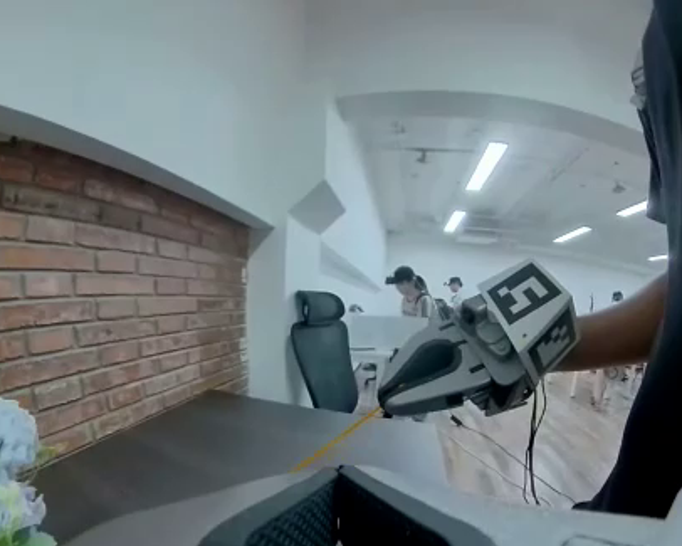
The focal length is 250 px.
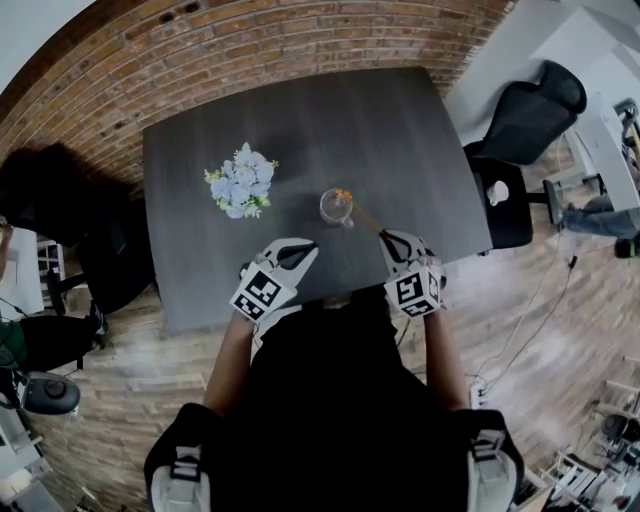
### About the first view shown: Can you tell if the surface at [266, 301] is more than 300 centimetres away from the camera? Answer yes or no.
No.

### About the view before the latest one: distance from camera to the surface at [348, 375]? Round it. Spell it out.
One hundred twenty-eight centimetres.

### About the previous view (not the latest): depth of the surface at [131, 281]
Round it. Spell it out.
Fifty-nine centimetres.

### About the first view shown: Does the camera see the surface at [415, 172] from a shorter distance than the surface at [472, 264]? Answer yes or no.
Yes.

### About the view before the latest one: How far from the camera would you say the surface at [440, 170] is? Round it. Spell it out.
Three hundred seventy-one centimetres.

